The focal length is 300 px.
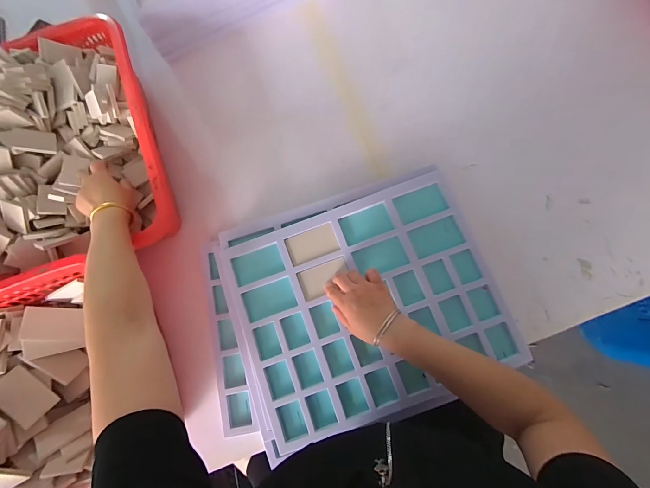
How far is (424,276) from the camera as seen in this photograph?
51.1 centimetres

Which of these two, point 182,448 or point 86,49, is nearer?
point 182,448

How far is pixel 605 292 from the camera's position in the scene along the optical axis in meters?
0.526

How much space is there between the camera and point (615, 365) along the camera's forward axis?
1.012 m

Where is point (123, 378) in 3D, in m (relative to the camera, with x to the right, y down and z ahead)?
(-0.200, 0.134, 0.298)

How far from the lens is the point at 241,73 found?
0.653 meters

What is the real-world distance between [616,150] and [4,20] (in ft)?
4.952

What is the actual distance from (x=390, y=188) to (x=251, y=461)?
0.585 meters

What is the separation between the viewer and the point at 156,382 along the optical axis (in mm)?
304

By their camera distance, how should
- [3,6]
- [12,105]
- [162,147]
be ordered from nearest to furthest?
[12,105] → [162,147] → [3,6]

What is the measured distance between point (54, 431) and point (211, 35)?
2.552 ft

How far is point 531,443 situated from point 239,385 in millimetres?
439

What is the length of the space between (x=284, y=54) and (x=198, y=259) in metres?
0.472

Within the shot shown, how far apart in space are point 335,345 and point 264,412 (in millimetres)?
161

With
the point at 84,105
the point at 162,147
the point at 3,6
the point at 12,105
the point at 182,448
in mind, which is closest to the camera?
the point at 182,448

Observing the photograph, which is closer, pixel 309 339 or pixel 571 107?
pixel 309 339

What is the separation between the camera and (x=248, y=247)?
0.548m

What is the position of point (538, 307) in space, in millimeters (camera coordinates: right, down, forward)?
(384, 115, 543)

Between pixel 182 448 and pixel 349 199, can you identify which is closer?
pixel 182 448

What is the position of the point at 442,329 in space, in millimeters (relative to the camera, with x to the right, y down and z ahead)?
(193, 139, 493)

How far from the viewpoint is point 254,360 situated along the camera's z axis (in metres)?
0.504

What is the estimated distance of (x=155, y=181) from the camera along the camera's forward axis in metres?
0.494

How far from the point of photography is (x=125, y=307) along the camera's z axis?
0.355 meters
